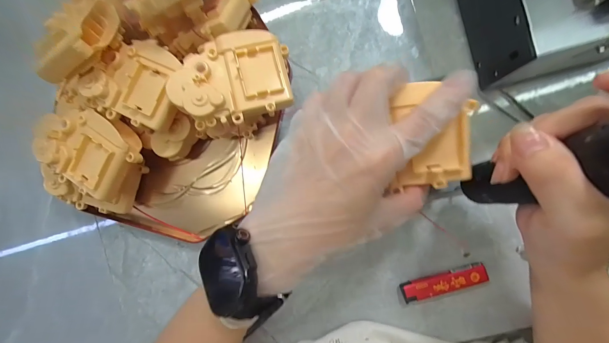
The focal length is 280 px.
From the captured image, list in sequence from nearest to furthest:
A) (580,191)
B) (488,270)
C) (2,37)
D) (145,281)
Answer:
1. (580,191)
2. (488,270)
3. (145,281)
4. (2,37)

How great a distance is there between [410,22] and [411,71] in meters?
0.05

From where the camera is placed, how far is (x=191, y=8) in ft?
0.75

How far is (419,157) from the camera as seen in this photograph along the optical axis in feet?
0.62

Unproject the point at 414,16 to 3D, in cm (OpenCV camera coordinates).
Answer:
(11.0, -15.4, 27.7)

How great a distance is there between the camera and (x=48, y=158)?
0.841 ft

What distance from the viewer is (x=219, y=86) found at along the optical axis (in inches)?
8.98

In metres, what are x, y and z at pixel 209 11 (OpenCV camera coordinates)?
(-0.082, -0.138, 0.241)

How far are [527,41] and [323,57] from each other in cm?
16.8

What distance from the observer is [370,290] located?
281 millimetres

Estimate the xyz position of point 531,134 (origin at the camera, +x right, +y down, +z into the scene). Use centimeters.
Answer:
(11.6, -1.9, 14.2)

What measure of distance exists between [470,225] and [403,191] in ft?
0.40

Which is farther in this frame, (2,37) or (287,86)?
(2,37)

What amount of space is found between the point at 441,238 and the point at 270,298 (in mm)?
188

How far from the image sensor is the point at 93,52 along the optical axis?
228mm

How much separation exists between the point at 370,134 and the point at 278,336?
24.9 cm

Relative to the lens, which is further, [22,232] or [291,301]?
[22,232]

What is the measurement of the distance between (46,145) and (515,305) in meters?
0.46

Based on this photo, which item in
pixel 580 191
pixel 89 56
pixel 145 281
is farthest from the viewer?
pixel 145 281

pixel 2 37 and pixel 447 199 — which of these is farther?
pixel 2 37

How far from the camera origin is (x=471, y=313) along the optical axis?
269mm

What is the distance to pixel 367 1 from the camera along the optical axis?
0.28 metres

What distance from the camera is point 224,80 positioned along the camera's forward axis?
0.23 metres
